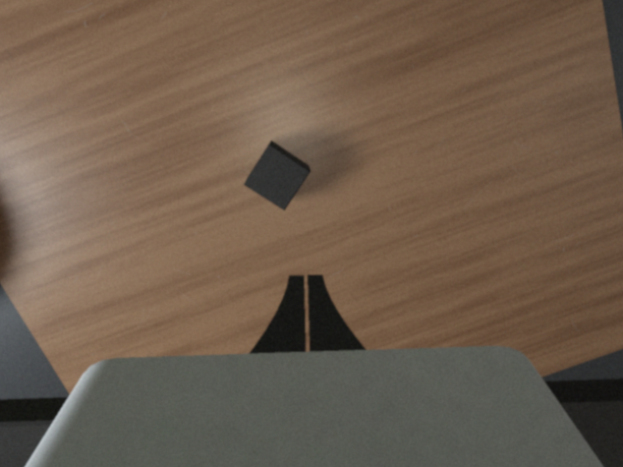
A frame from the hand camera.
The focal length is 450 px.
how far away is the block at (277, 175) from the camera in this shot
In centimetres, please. 27.2 centimeters.
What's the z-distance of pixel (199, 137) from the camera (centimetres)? 29.2 centimeters.
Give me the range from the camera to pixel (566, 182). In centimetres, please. 31.5 centimeters.
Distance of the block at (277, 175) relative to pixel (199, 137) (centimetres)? 6.2 centimeters.
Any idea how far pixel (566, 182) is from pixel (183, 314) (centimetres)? 28.9 centimeters.
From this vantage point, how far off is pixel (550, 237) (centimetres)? 32.5 centimeters.
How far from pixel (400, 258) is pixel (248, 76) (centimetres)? 16.2 centimeters.
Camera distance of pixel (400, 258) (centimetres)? 32.3 centimeters.
